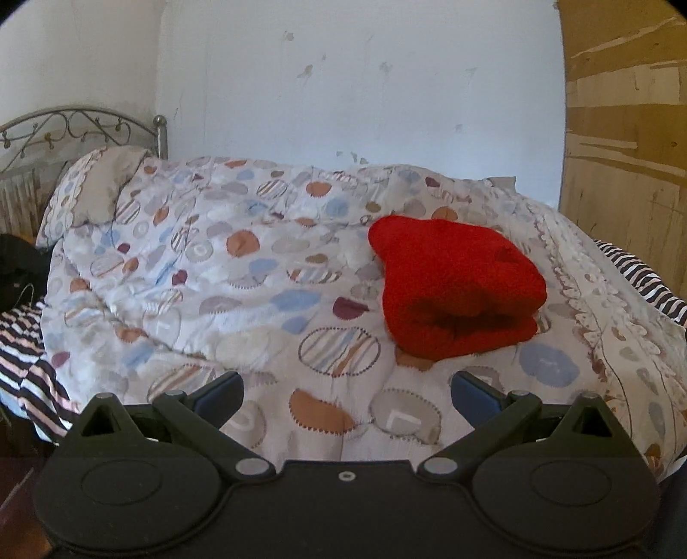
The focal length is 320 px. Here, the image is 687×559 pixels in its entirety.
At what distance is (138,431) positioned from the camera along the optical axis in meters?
0.063

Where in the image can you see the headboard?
[68,127]

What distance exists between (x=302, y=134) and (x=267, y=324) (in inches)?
56.62

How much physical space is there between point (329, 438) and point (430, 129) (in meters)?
1.569

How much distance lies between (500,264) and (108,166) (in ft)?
3.368

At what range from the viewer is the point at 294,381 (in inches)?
11.64

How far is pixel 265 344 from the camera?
0.348 m

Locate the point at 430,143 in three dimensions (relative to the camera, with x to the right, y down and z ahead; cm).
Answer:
(41.8, -76.9, 144.5)

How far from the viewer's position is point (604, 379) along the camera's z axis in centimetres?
24.1

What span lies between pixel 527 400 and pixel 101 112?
6.096ft

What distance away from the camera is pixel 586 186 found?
44.70 inches

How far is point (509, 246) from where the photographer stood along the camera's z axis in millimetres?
418

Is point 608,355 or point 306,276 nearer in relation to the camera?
point 608,355

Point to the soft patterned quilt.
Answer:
(214, 275)

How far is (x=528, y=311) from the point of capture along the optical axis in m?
0.315

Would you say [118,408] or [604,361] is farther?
[604,361]

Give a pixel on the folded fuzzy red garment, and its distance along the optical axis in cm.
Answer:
(455,288), 29.1 cm

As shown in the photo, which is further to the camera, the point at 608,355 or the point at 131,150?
the point at 131,150

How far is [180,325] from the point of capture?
1.193 feet

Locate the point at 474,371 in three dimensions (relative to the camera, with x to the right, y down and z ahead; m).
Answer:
(0.129, 0.076, 0.304)
